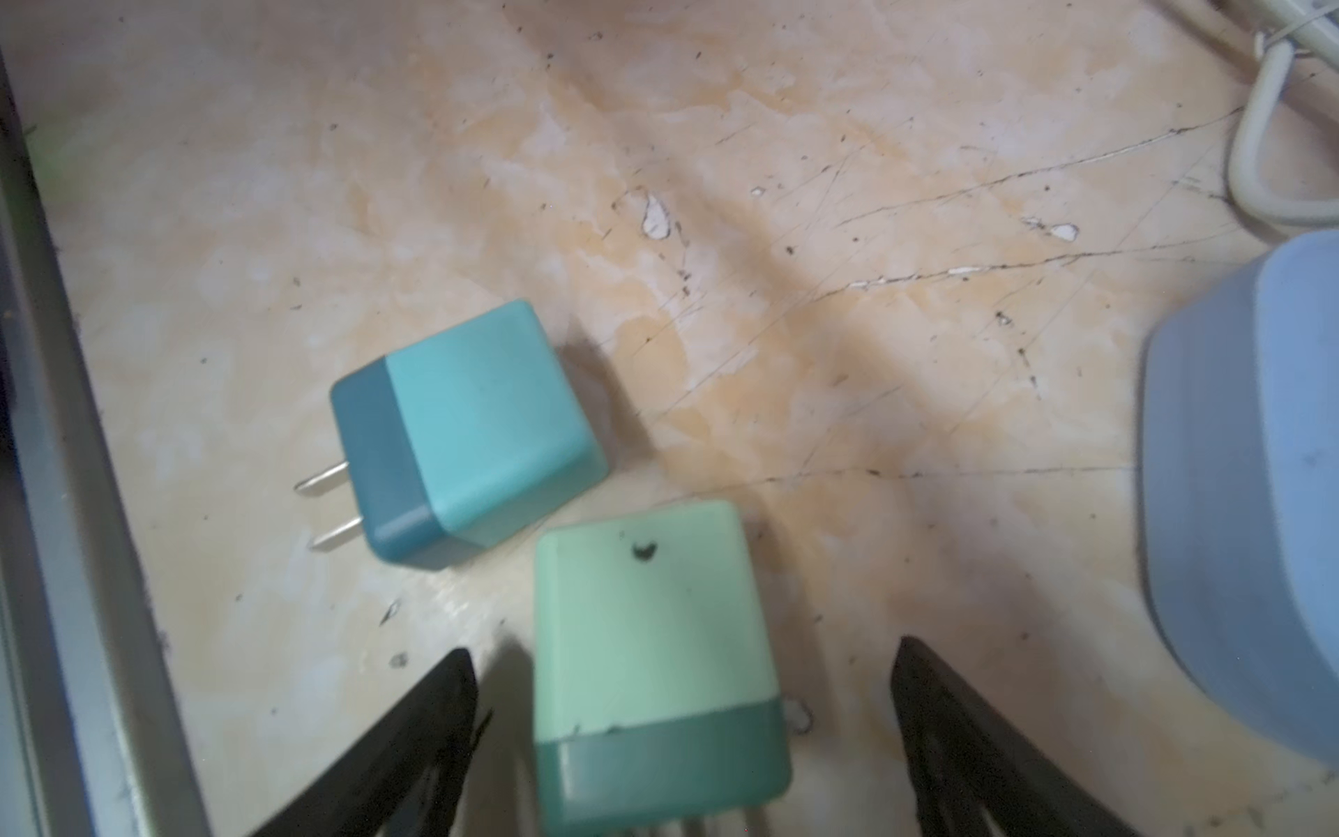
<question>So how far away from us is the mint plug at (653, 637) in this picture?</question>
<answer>79 mm</answer>
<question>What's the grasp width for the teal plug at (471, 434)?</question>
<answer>45 mm</answer>
